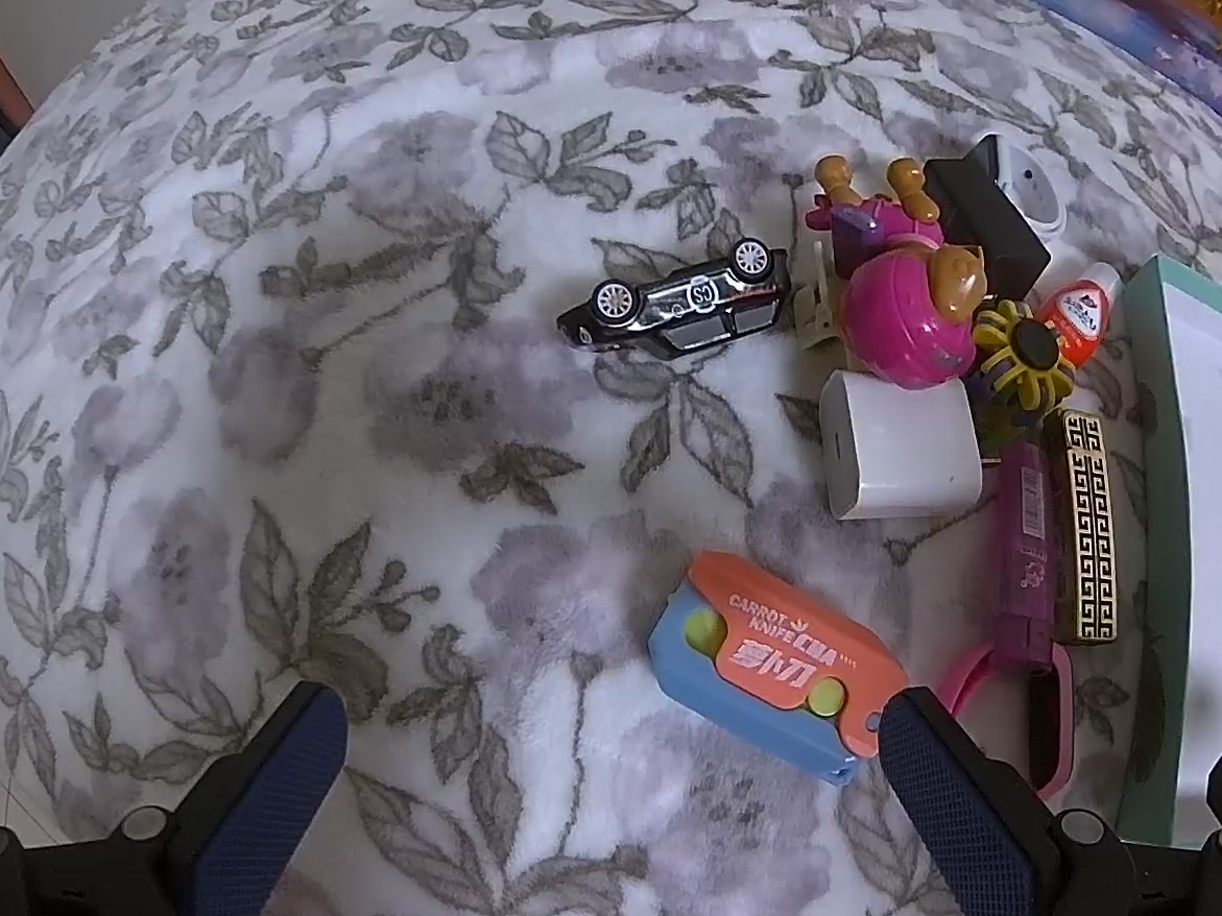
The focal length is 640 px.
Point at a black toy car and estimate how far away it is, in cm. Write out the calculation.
Location: (697, 308)
Opposite edges: (668, 276), (691, 352)
Size in the image = sqrt((691 - 668)**2 + (352 - 276)**2) = 79 px
Physical size ~ 2.4 cm
Distance = focal length * physical size / size in the image = 640 * 2.4 / 79 = 19.4 cm
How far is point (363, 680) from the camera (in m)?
0.179
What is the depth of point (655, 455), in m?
0.196
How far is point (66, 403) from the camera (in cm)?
21.7
